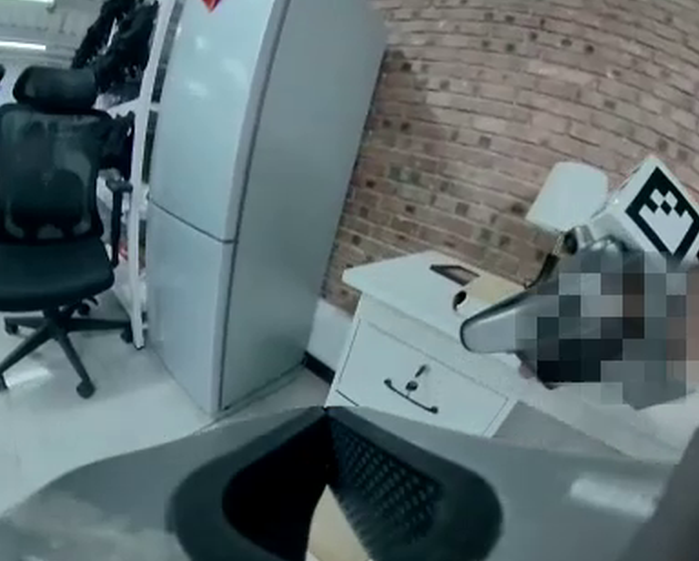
Checking: how far is pixel (301, 301) from my camera right now? Give it in cm.
=> Looks like 108.2cm.
The tall grey cabinet at (253, 141) closer than 140cm to the lens?
=> Yes
How far into the scene is pixel (354, 250), counting from the camera? Give it in cm.
=> 114.8cm or so.
